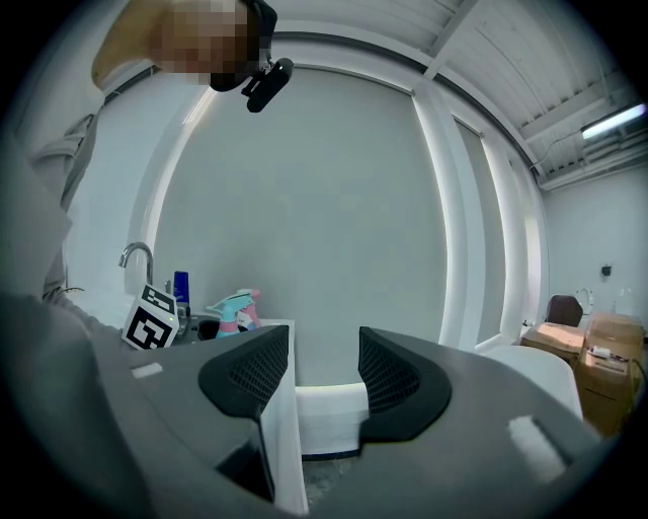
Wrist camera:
**Question:** Which is closer: the surface at [307, 353], the surface at [420, 205]?
A. the surface at [307, 353]
B. the surface at [420, 205]
**Answer:** A.

**Question:** How far does the surface at [197, 166] lie from the point of view of this shot?
A. 13.9 inches
B. 23.2 inches
C. 38.9 inches
**Answer:** B.

**Question:** Measure the straight-line distance from the surface at [319, 174] to the surface at [325, 336].
A. 29.1 inches
B. 43.6 inches
C. 12.9 inches
D. 19.4 inches
**Answer:** A.

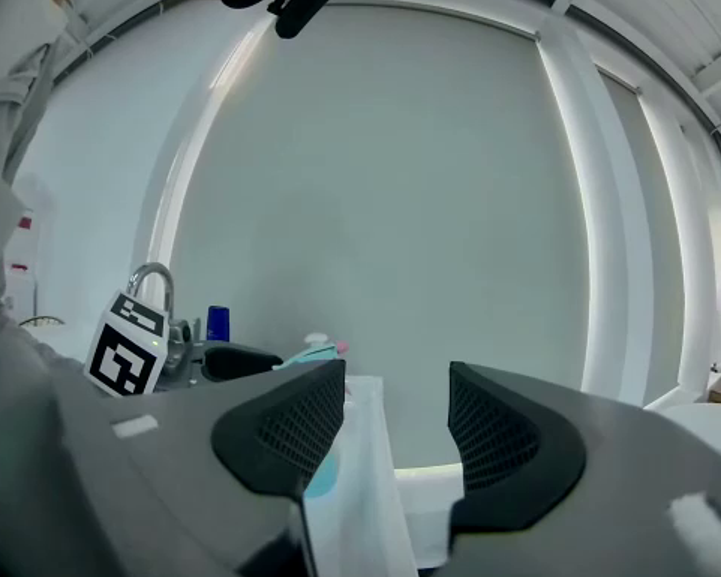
**Question:** Which is closer: the surface at [216, 369], the surface at [595, 204]?
A. the surface at [216, 369]
B. the surface at [595, 204]
**Answer:** A.

**Question:** How far does the surface at [254, 261] lie from the point of view of this shot?
A. 27.0 inches
B. 16.8 inches
**Answer:** A.

**Question:** Measure the straight-line distance from the surface at [246, 131] to the surface at [216, 369].
A. 113.0 inches
B. 206.6 inches
C. 61.8 inches
D. 33.8 inches
**Answer:** D.

